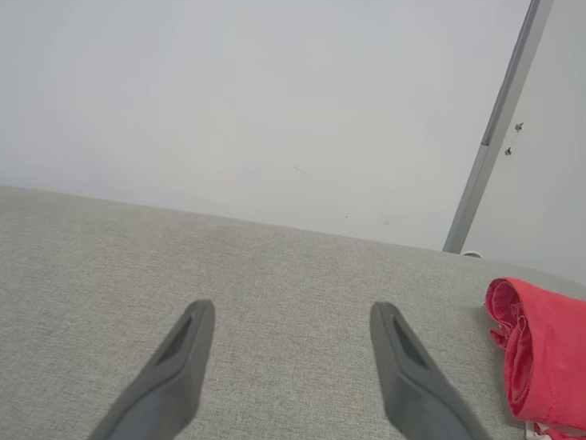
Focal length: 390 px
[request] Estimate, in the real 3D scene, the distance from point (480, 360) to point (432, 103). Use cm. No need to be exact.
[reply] 39 centimeters
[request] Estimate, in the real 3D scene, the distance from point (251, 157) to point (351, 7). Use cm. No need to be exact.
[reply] 24 centimeters
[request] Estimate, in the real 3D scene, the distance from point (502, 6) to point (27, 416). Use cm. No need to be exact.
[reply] 63 centimeters
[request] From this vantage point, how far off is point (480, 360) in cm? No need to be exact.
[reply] 27 centimeters
